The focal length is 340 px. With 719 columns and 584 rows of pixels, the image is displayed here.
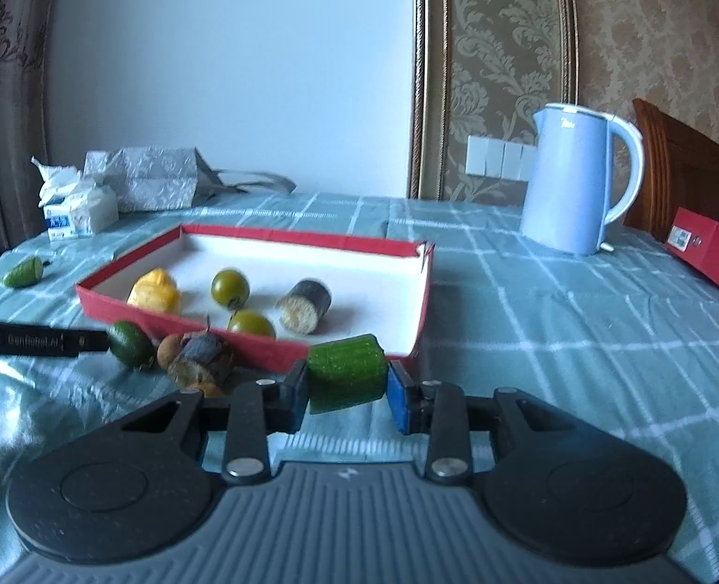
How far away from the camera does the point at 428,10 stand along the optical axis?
1.860ft

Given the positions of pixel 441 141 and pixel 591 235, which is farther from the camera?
pixel 441 141

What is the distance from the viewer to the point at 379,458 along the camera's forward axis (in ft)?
0.575

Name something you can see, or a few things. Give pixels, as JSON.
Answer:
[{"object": "round brown fruit", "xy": [206, 389]}]

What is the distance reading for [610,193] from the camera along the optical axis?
438 millimetres

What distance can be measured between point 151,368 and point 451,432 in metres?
0.234

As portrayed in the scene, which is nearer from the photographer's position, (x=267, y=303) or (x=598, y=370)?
(x=598, y=370)

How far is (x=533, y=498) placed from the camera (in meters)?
0.046

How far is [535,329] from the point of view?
0.291 metres

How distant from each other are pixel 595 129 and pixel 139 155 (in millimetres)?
807

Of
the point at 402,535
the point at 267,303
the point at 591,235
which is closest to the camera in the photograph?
the point at 402,535

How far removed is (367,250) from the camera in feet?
1.237

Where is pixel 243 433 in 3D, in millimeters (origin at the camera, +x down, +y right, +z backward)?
(31, -25, -68)

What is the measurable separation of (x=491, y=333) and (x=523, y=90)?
0.668 meters

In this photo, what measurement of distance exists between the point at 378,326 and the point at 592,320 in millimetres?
227

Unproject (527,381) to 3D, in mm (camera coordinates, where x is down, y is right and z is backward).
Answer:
(66, 125, -232)

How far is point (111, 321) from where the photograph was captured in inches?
10.17

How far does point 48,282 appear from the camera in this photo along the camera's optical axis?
1.067ft
